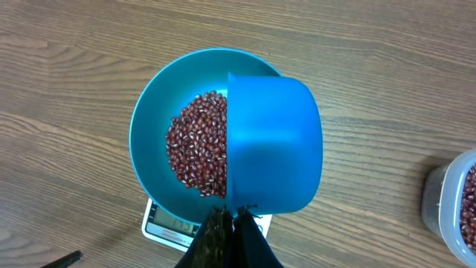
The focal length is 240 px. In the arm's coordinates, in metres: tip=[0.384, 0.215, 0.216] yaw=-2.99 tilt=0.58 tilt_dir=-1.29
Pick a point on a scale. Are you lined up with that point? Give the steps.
Scale: pixel (167, 230)
Going straight down, the gripper lands at: (250, 184)
Offset right in the picture ~ -0.104 m
Offset up in the picture ~ -0.057 m
Picture right, in the arm's axes = (cos(yaw), sin(yaw)) = (cos(-2.99), sin(-2.99)) = (-0.989, -0.151)
Picture up, in the arm's axes = (-sin(yaw), cos(yaw)) = (0.151, -0.989)
Move = offset right * picture right + offset up * picture up = -0.104 * (-0.989, -0.151) + (-0.057) * (0.151, -0.989) = (0.094, 0.072) m
Goal = tip + move = (0.384, 0.215) + (0.094, 0.072) = (0.478, 0.287) m
Length of the move = sqrt(0.094**2 + 0.072**2) = 0.118 m
Lined up (within 0.02 m)? 0.118 >= 0.02, so no
